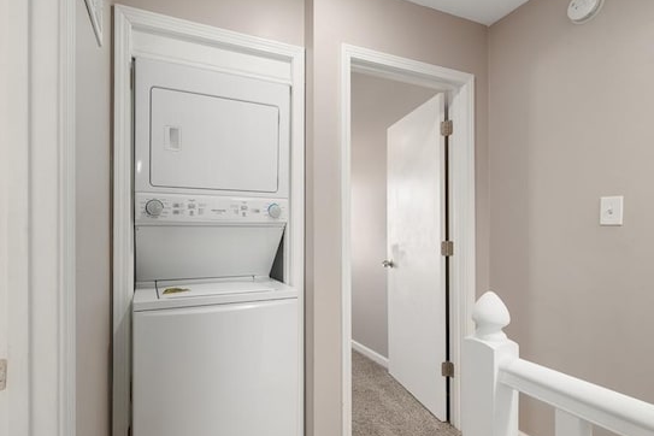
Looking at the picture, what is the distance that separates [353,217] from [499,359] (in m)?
3.01

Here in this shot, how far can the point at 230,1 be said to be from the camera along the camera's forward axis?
1.64 m

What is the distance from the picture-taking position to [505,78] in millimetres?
2149

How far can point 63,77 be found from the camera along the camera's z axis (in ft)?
2.18

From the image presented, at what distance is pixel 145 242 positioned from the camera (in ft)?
4.79

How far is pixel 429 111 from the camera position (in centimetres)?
239

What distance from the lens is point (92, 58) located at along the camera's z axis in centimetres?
99

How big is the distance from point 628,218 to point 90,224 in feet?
6.96

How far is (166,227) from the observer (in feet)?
4.82

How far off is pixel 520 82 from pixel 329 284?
1.62 meters

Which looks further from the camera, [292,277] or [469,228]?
[469,228]

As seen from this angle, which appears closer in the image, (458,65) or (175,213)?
(175,213)

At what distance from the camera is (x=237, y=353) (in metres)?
1.37

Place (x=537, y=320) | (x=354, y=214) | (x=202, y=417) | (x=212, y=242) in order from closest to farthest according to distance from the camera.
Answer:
(x=202, y=417) → (x=212, y=242) → (x=537, y=320) → (x=354, y=214)

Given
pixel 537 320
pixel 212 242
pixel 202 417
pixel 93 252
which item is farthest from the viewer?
pixel 537 320

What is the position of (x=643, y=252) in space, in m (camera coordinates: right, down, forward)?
(1.35, 0.15, 1.52)

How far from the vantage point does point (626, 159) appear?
1582 millimetres

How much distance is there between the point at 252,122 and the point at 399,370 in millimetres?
2202

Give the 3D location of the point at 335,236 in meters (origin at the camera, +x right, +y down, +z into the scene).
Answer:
(0.04, 0.10, 1.72)

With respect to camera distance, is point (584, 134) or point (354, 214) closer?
point (584, 134)

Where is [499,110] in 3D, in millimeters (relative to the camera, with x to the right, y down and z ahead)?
(1064, -670, 2176)

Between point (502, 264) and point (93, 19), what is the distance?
2.30 metres

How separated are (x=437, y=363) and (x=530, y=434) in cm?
58
